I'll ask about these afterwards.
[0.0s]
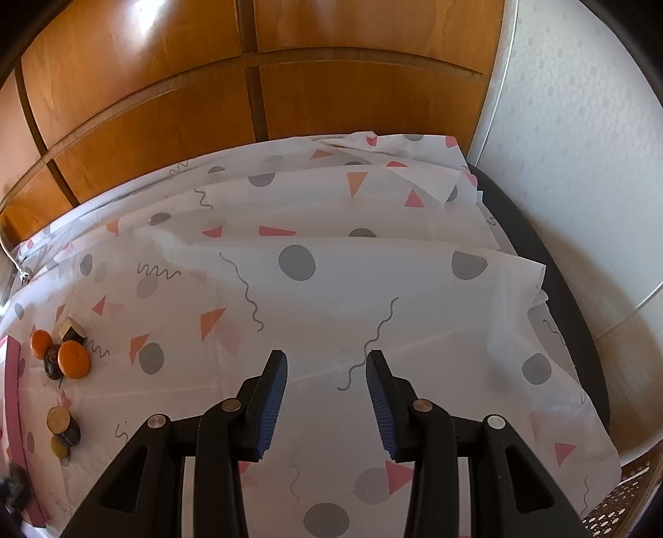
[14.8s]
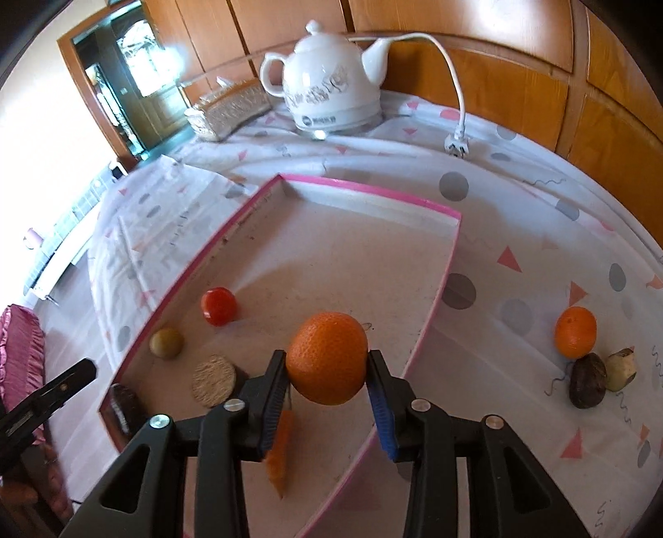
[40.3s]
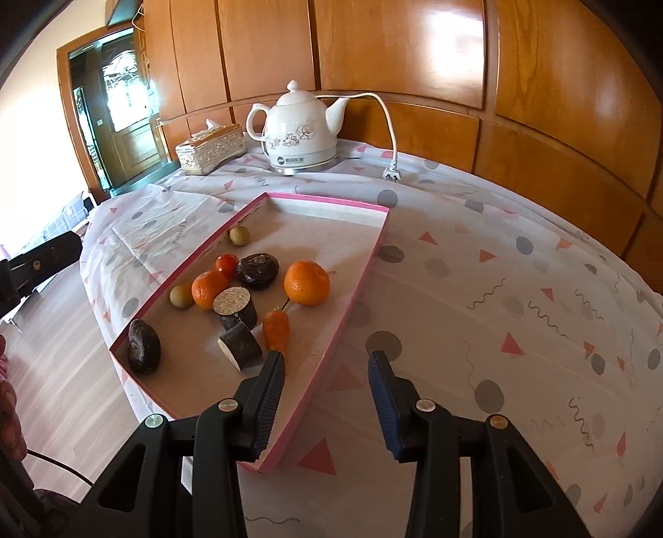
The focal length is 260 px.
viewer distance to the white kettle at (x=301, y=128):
409 mm.
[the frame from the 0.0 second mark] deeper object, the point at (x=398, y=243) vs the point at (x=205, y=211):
The point at (x=205, y=211).
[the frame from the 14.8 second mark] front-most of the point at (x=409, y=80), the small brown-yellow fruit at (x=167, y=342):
The small brown-yellow fruit at (x=167, y=342).
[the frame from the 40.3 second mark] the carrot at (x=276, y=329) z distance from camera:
199 mm.
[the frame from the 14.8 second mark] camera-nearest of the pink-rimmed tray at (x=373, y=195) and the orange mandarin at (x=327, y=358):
The orange mandarin.
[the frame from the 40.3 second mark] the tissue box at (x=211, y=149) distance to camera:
546 mm.
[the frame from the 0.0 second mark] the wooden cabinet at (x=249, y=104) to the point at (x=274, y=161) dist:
97 mm.
